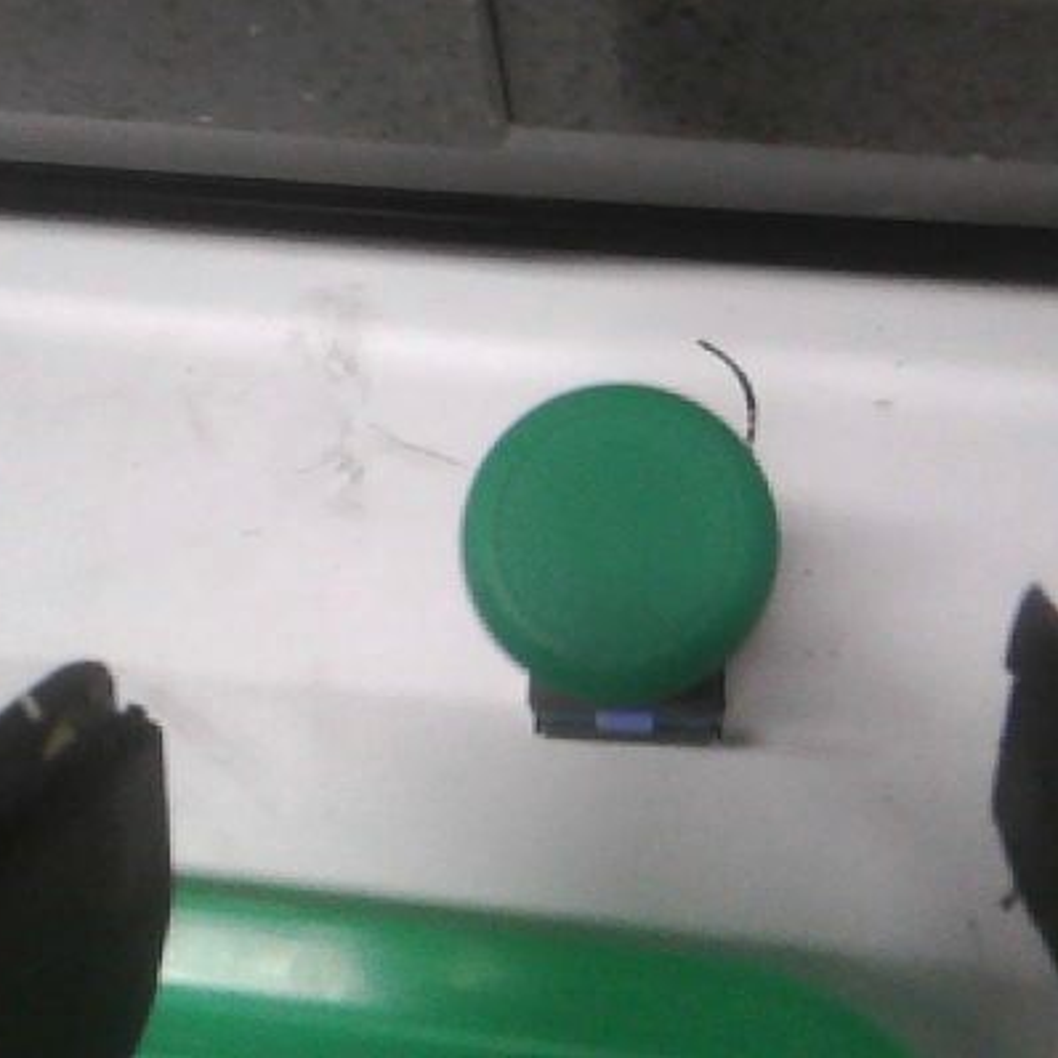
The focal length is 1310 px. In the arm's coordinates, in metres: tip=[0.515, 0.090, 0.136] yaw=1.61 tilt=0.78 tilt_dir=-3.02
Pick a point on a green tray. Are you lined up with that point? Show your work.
Green tray: at (277, 971)
Where the gripper would land if lowered vertically: (631, 844)
Error right in the picture ≈ -0.047 m
Error up in the picture ≈ -0.017 m
Picture right, in the arm's axes = (cos(yaw), sin(yaw)) = (cos(1.61), sin(1.61)) = (-0.039, 0.999)
Picture up, in the arm's axes = (-sin(yaw), cos(yaw)) = (-0.999, -0.039)
Move = error right · picture right + error up · picture up = -0.047 · (-0.039, 0.999) + (-0.017) · (-0.999, -0.039) = (0.019, -0.046) m
Target = tip + move = (0.515, 0.090) + (0.019, -0.046) = (0.534, 0.044) m
Length of the move = √(0.019² + (-0.046)²) = 0.050 m
Lined up (within 0.02 m)? 0.050 ≥ 0.02, so no
